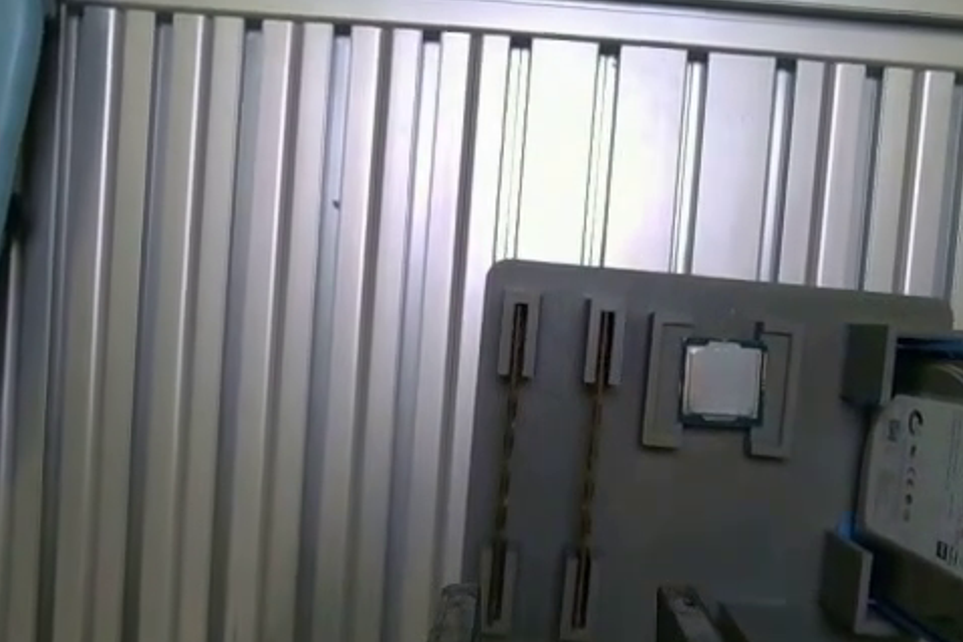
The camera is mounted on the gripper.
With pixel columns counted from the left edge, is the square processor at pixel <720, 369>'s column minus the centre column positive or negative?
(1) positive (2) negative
1
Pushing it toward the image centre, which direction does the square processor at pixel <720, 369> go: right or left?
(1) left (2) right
1
